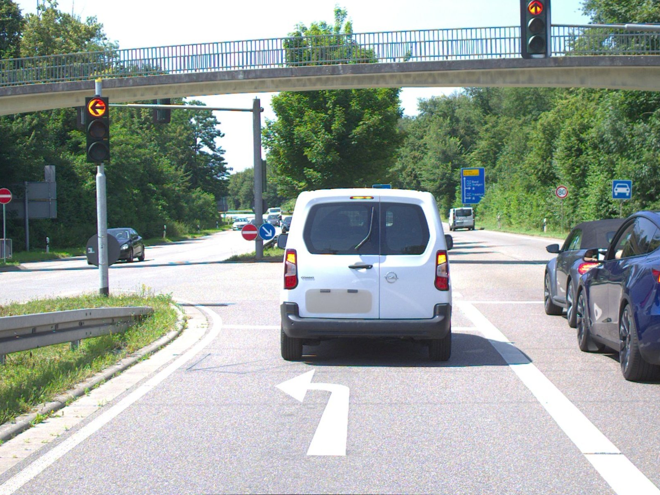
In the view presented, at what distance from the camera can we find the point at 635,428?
10.3m

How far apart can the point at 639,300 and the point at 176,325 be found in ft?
23.2

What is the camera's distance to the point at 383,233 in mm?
14382

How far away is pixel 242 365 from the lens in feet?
47.4

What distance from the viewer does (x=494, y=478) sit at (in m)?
8.34

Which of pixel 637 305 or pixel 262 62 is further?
pixel 262 62

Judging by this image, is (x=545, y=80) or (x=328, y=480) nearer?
(x=328, y=480)

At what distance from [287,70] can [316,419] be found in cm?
3598

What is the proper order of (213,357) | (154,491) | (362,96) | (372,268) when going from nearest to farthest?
(154,491), (372,268), (213,357), (362,96)

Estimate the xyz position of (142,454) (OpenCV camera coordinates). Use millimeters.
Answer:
(-1204, 1318, 9047)

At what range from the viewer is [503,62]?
43359 mm

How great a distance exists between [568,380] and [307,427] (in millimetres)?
3807

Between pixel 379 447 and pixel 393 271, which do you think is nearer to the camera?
pixel 379 447

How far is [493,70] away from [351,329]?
103ft

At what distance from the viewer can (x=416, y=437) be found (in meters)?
9.91

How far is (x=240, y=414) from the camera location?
1086cm

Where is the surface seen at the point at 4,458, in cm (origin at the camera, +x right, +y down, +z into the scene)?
(-205, 132, 885)

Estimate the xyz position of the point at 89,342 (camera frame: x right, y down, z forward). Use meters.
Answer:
(-2.52, 0.99, 14.79)

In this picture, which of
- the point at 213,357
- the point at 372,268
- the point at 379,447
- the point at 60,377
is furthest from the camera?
the point at 213,357

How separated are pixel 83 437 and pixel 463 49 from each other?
3542 cm

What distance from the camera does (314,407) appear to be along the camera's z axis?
1127cm

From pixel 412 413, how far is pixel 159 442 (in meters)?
2.39

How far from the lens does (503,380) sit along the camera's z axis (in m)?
13.3
